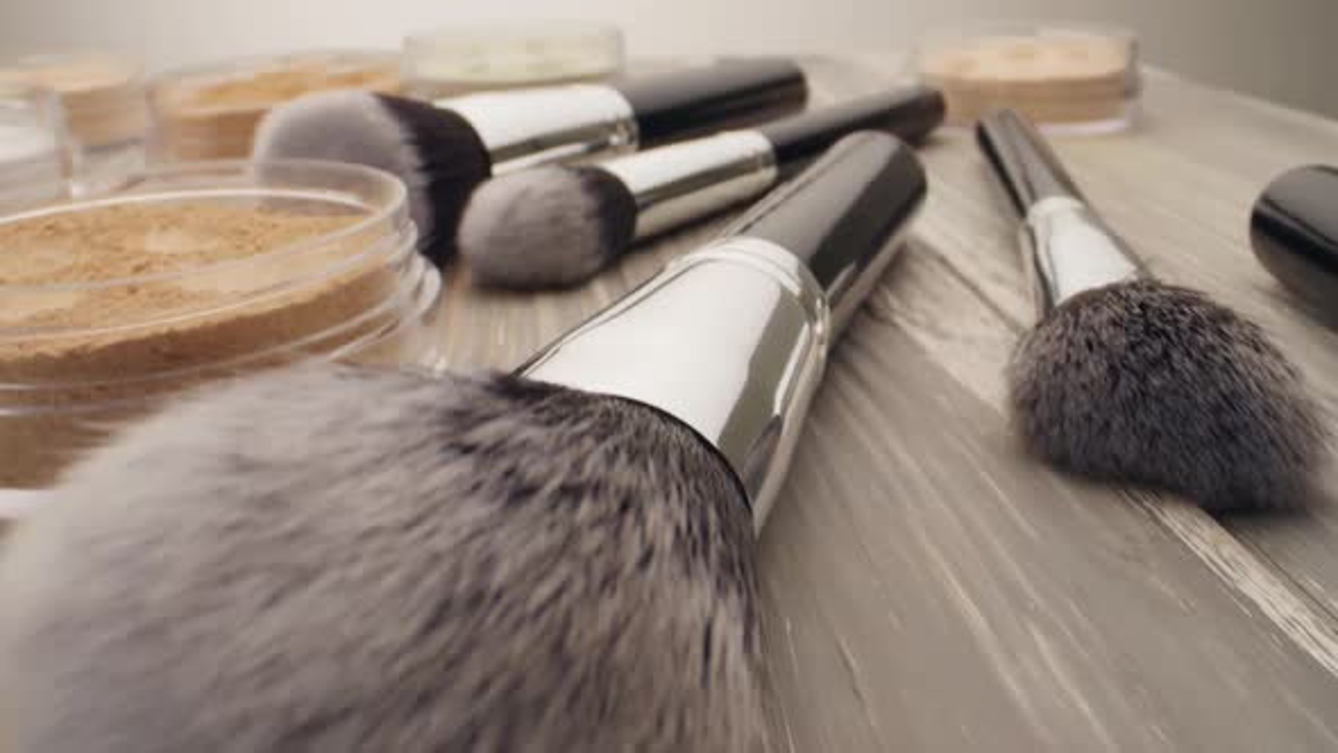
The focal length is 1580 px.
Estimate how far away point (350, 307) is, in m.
0.277
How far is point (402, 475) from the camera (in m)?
0.204
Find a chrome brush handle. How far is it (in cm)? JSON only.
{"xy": [751, 311], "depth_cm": 25.6}
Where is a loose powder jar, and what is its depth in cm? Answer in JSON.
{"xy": [250, 96], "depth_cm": 41.0}
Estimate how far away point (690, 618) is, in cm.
20.3
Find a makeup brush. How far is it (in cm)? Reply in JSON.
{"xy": [520, 128], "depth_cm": 36.6}
